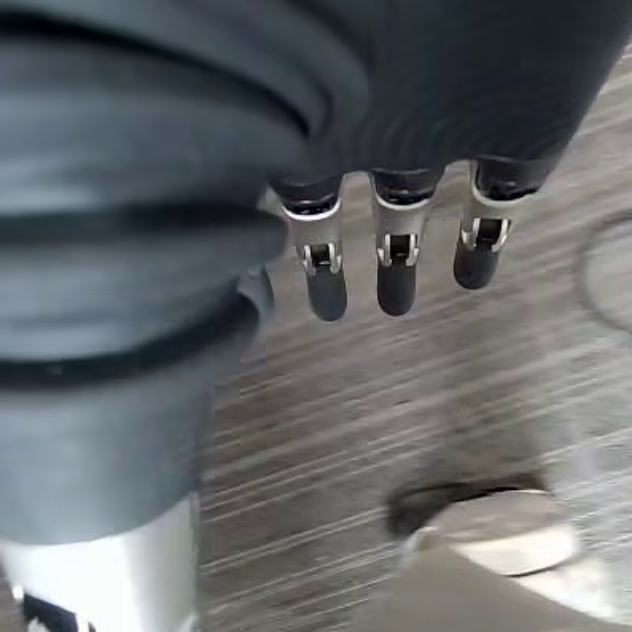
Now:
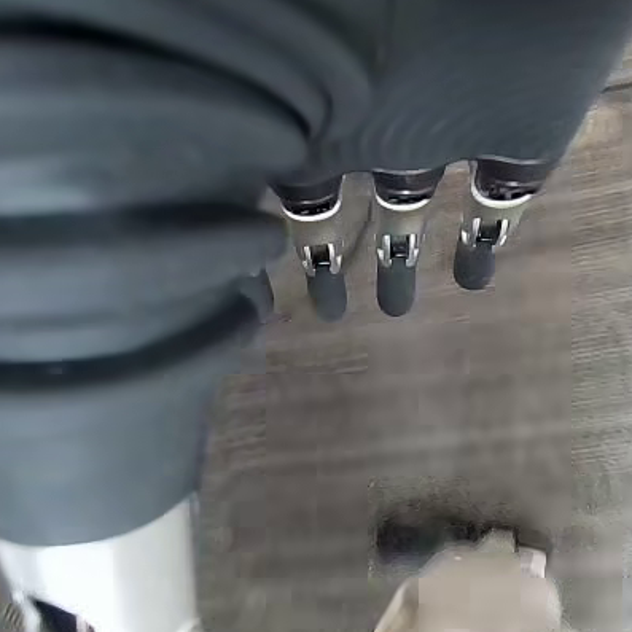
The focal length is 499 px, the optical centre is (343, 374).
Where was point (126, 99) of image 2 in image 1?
on the gripper
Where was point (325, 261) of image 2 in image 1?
on the gripper
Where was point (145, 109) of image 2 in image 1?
on the gripper
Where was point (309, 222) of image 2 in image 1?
on the gripper
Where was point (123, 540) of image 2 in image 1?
on the gripper
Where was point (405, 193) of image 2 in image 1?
on the gripper
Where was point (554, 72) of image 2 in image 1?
on the gripper
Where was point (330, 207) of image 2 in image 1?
on the gripper
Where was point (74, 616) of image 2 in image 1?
on the gripper
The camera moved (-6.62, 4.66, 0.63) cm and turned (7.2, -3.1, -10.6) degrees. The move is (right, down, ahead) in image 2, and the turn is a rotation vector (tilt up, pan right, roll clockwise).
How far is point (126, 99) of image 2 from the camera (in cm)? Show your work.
In image 1: it moves with the camera, so can't triangulate
Depth: about 4.6 cm
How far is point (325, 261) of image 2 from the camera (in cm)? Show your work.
In image 1: it moves with the camera, so can't triangulate
Depth: about 17.6 cm
